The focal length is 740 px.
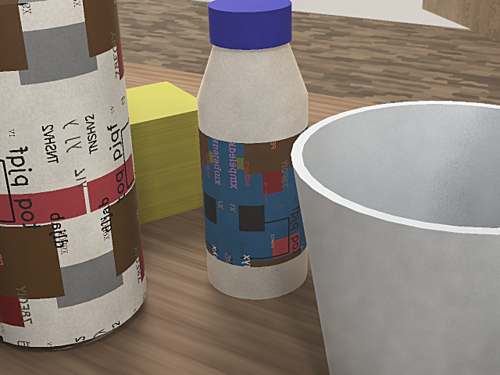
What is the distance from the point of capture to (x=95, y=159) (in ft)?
0.791

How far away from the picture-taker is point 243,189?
273 mm

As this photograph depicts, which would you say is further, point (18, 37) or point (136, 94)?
point (136, 94)

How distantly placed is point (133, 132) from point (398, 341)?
0.185 m

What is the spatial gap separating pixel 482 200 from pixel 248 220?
0.085 meters

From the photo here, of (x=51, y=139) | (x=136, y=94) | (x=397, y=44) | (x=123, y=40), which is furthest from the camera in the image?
(x=123, y=40)

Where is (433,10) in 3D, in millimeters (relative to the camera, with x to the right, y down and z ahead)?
(1213, -1166, 4868)

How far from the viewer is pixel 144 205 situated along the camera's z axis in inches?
13.84

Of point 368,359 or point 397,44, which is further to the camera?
point 397,44

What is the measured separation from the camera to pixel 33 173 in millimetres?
232

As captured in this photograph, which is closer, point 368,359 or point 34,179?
point 368,359

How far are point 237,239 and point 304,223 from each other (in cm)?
8.3

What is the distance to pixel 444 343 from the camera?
181mm

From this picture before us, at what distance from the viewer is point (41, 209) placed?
0.238m

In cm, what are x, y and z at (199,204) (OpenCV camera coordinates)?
(-2.5, 0.8, 36.8)

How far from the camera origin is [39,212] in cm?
23.8

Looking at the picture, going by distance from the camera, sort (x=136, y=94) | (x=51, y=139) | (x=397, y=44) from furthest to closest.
(x=397, y=44), (x=136, y=94), (x=51, y=139)

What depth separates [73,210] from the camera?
242 mm

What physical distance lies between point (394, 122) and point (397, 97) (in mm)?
3185

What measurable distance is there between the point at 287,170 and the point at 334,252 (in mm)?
90

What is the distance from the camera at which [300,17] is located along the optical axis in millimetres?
4888

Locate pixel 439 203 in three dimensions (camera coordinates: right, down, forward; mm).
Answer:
(64, 5, 248)

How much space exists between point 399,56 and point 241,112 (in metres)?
3.839
